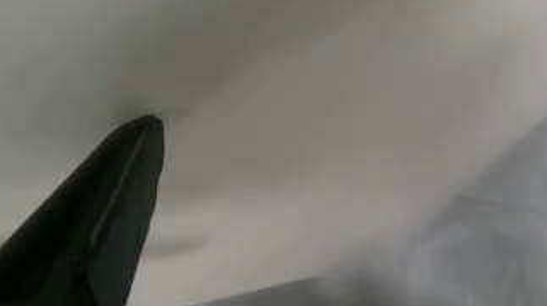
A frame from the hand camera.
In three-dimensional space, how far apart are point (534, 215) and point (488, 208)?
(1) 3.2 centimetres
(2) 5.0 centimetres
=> 2
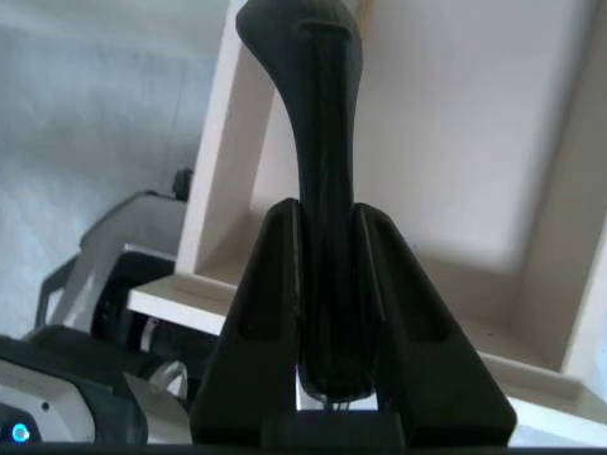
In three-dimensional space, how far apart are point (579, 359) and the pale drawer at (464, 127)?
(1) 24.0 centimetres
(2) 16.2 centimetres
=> 1
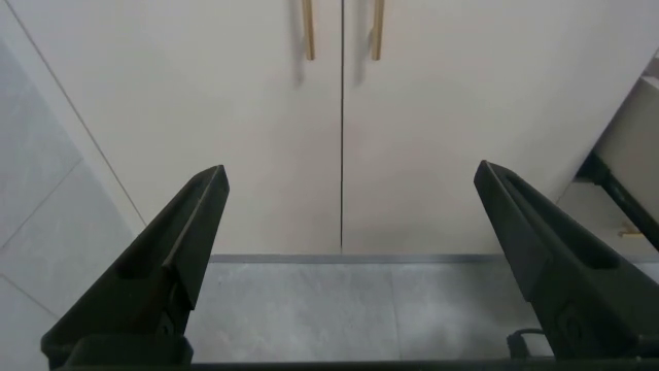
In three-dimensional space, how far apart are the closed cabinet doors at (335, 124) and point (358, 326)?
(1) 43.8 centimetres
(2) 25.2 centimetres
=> 1
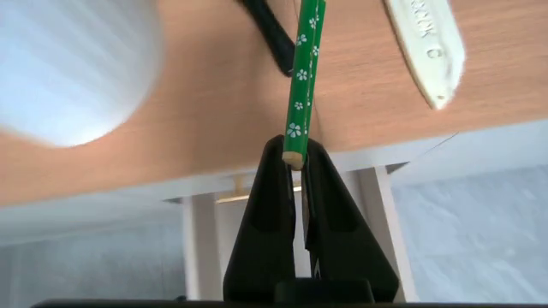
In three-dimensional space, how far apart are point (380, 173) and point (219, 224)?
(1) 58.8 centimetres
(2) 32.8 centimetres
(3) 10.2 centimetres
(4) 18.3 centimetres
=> 2
